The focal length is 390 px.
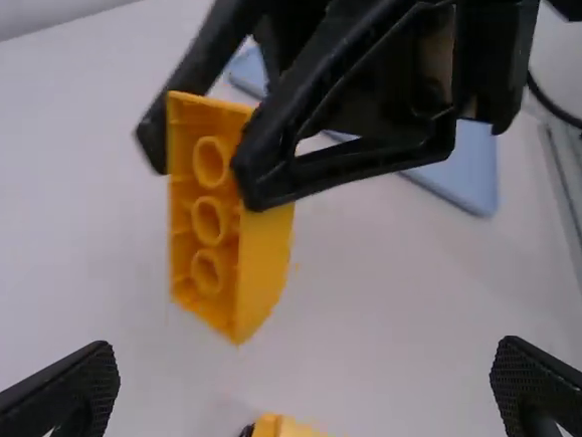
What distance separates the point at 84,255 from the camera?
0.273 metres

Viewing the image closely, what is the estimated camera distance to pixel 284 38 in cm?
13.5

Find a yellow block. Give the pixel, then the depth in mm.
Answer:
(266, 265), 96 mm

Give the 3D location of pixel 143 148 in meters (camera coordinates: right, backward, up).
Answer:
(-0.039, -0.106, 0.019)

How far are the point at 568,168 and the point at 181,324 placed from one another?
0.642m

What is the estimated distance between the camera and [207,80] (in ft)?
0.372

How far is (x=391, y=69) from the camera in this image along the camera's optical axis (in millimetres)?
115

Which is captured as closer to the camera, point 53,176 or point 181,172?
point 181,172

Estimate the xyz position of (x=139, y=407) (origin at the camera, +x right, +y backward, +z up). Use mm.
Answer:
(-86, -223, -107)

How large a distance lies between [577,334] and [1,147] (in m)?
0.555

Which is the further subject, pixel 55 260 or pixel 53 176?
pixel 53 176

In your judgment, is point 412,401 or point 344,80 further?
point 412,401

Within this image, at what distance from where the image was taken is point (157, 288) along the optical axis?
27.4 cm

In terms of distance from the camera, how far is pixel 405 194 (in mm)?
454

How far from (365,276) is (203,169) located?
275 mm

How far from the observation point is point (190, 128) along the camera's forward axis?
100mm

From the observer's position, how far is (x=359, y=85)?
13.0cm

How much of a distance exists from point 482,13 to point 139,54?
0.443m
